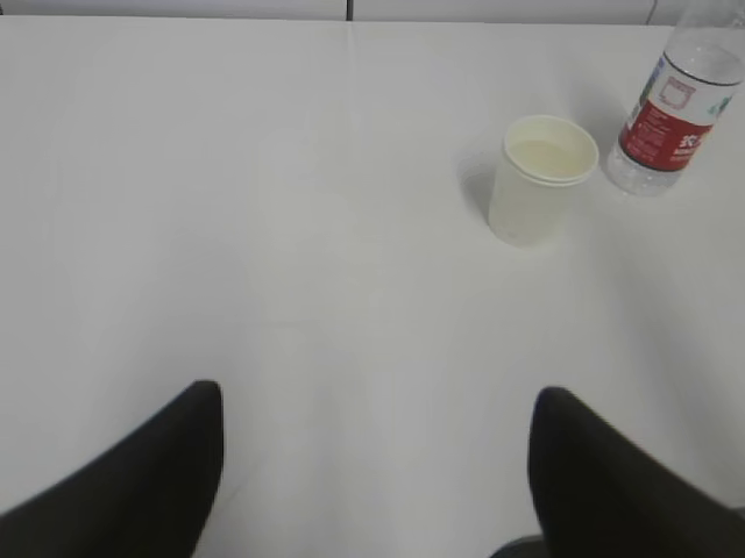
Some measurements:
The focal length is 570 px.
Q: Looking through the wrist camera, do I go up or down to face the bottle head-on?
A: up
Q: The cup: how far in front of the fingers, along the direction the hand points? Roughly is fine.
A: around 313 millimeters
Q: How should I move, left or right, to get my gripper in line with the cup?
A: right
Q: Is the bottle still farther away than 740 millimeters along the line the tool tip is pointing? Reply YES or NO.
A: NO
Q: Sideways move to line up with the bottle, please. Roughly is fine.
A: 226 millimeters to the right
